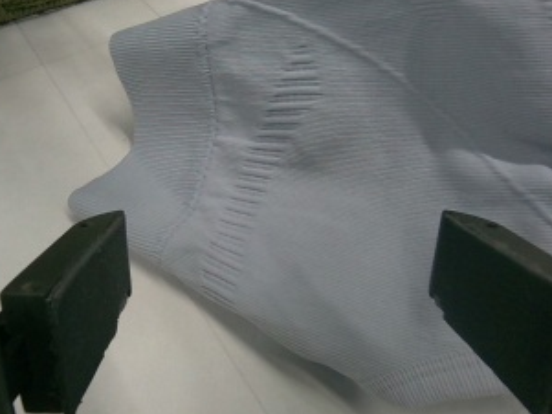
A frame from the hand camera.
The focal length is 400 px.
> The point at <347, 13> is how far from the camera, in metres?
~0.149 metres
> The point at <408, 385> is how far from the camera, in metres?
~0.126 metres
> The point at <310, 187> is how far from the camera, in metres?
~0.167 metres
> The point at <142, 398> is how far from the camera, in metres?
~0.143 metres
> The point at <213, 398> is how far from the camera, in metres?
~0.145 metres
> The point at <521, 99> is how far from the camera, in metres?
~0.129 metres
